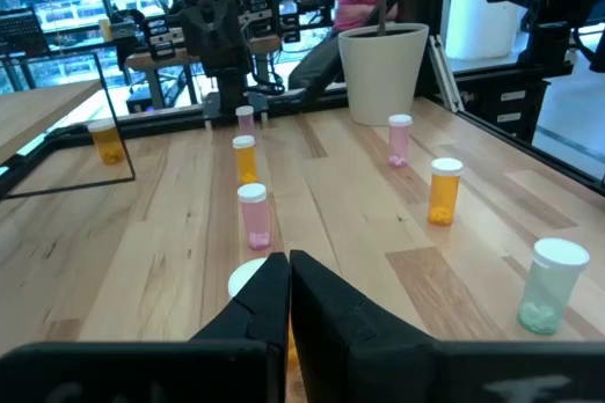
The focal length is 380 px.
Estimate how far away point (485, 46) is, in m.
3.83
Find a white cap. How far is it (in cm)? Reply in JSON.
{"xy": [560, 253], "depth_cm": 22.3}
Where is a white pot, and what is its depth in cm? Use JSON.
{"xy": [381, 59], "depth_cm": 55.9}
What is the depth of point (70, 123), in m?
0.79
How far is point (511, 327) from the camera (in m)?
0.26
